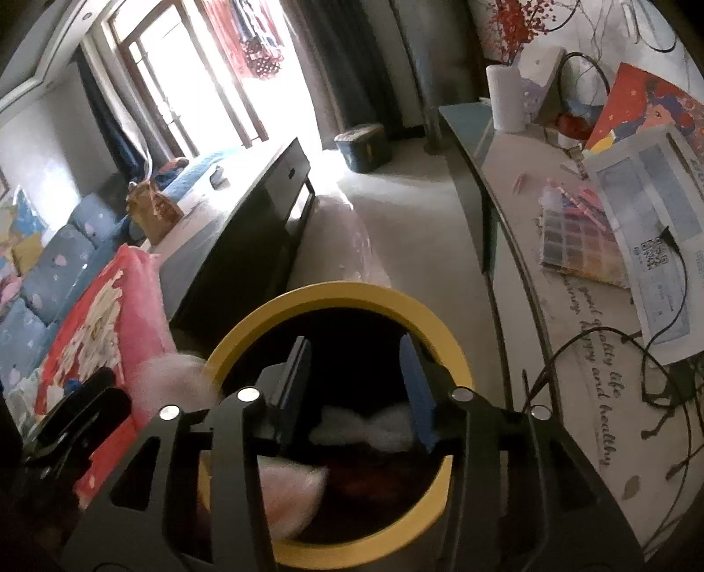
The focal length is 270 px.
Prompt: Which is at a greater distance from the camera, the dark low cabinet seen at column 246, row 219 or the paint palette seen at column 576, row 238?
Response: The dark low cabinet.

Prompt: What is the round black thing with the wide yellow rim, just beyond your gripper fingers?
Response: An open bin or bucket

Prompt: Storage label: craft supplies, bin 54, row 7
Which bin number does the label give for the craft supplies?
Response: The label says the craft supplies go in bin 54.

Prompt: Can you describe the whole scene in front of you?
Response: You are in a living room, with your dark gripper over a round, yellow-rimmed container. A cluttered surface with papers, cables and a grid of colours is on the right, and a low dark table and a blue patterned sofa are on the left. Bright light comes through a glass door and an opening with curtains at the back.

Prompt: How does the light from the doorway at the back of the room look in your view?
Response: Very bright and overexposed

